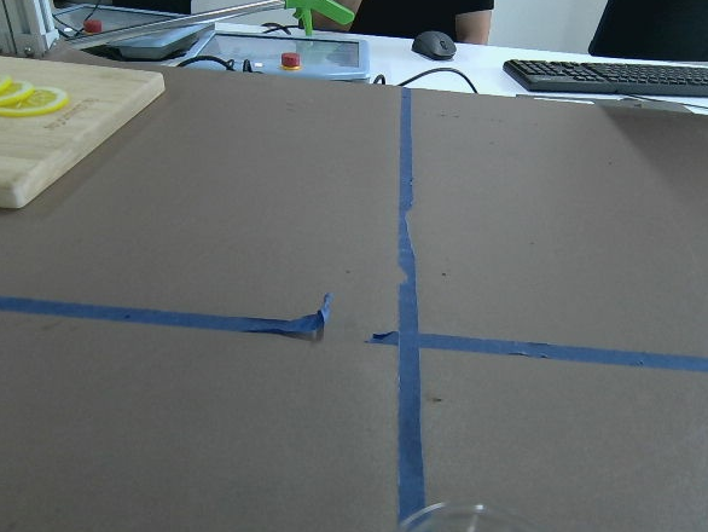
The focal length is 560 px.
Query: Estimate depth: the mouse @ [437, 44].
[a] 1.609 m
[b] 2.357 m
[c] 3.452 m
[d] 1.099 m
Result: [d]
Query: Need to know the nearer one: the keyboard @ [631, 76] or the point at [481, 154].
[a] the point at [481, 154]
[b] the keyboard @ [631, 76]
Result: [a]
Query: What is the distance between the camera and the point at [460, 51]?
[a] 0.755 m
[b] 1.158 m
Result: [b]
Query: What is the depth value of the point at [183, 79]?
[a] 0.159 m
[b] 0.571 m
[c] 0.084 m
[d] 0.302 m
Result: [b]
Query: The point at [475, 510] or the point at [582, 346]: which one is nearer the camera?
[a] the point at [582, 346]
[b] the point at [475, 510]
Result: [b]
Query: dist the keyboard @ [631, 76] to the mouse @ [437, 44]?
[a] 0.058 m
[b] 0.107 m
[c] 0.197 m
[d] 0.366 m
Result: [d]
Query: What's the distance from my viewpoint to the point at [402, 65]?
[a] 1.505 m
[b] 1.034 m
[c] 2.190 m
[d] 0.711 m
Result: [b]
